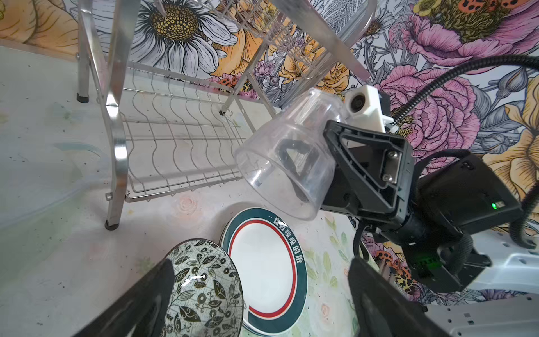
(1) L/R offset to the dish rack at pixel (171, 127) from the tips? Round it.
Solution: Left by 0.20 metres.
(2) How far forward is the dish rack, measured from the fingertips along where the gripper points? Round it.
Solution: 0.36 metres.
